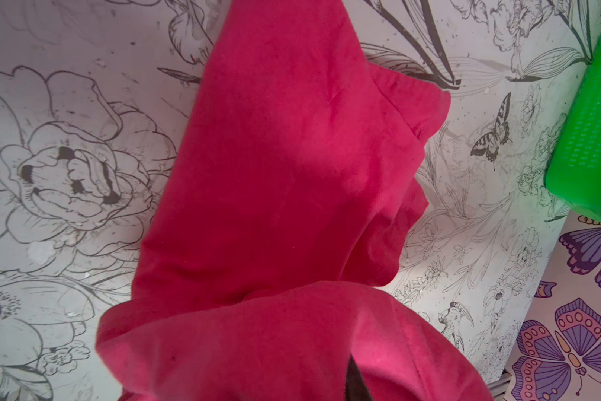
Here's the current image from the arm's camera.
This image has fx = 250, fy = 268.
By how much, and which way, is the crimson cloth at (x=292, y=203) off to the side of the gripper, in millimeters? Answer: left: 22 mm
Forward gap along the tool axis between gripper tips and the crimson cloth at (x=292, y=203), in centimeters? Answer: 10.8 cm
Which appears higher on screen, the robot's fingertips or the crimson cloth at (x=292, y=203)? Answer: the crimson cloth at (x=292, y=203)
